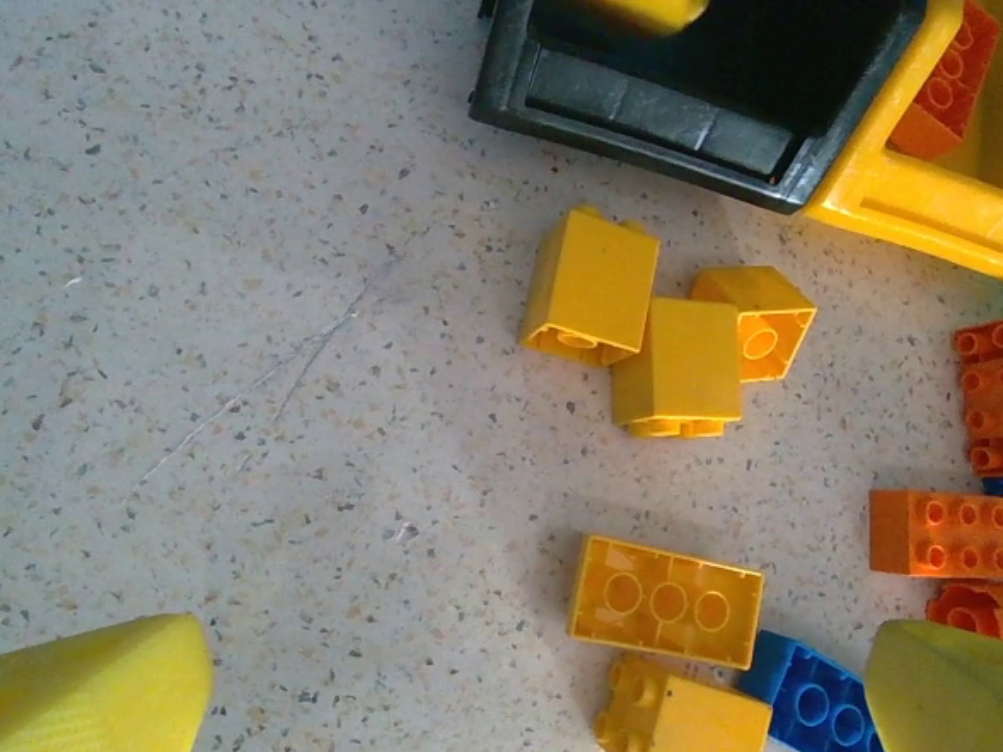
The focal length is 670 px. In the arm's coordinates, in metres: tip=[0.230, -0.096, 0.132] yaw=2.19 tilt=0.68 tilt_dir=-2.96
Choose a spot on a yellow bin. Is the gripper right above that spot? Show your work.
Yellow bin: at (937, 190)
Spot straight below the gripper: (412, 567)
Error right in the picture ≈ 0.173 m
Error up in the picture ≈ 0.129 m
Picture right, in the arm's axes = (cos(yaw), sin(yaw)) = (cos(2.19), sin(2.19)) = (-0.580, 0.814)
Picture up, in the arm's axes = (-sin(yaw), cos(yaw)) = (-0.814, -0.580)
Move = error right × picture right + error up × picture up = 0.173 × (-0.580, 0.814) + 0.129 × (-0.814, -0.580) = (-0.205, 0.066) m
Goal = tip + move = (0.230, -0.096) + (-0.205, 0.066) = (0.025, -0.030) m
Length of the move = √((-0.205)² + 0.066²) = 0.215 m
Lined up (within 0.02 m)? 0.215 ≥ 0.02, so no
